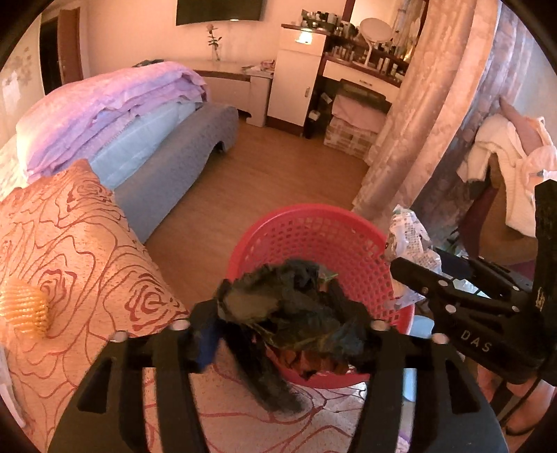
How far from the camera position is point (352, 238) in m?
0.27

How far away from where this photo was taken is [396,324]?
7.73 inches

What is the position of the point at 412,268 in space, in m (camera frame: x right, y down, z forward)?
(0.095, 0.026, 0.130)

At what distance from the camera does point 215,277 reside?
0.76 meters

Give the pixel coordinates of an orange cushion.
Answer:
(70, 244)

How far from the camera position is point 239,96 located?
4.223 feet

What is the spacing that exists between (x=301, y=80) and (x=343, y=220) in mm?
1240

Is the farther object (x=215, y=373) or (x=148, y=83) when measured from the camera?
(x=148, y=83)

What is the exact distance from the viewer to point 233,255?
0.672 feet

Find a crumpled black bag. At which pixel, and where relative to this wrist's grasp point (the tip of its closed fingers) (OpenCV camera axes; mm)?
(289, 307), offset (5, -3, -44)

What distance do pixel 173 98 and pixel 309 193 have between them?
80.5cm

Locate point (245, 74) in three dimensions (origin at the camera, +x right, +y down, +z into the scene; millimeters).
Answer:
(-219, -1066, 1153)

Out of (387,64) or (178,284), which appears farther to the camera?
(387,64)

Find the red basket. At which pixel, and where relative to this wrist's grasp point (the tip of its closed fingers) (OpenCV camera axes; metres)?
(313,237), offset (0.047, -0.028, 0.153)

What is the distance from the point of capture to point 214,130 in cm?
93.5

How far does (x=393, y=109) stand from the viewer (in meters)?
0.88

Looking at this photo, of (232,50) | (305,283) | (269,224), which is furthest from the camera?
(232,50)

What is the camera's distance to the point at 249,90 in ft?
4.05

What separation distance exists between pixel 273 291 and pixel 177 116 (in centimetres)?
97.9

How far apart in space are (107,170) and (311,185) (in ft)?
3.16
